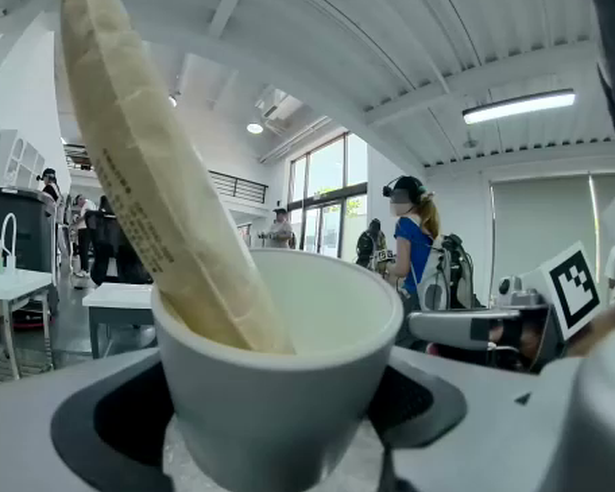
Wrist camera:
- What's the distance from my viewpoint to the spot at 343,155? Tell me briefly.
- Estimated at 18.1 feet.
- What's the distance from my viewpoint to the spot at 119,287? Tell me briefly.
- Estimated at 2.8 feet.
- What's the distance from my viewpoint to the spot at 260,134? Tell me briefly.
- Estimated at 23.2 feet.
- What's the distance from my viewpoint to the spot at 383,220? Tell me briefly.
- Estimated at 13.6 feet.
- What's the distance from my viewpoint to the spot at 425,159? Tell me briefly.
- Estimated at 10.6 feet.
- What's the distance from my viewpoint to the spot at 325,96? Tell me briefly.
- Estimated at 5.9 feet.
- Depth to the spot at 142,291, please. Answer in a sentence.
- That's 2.9 feet.
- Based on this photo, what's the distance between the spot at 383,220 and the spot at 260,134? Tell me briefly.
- Just about 18.9 feet.
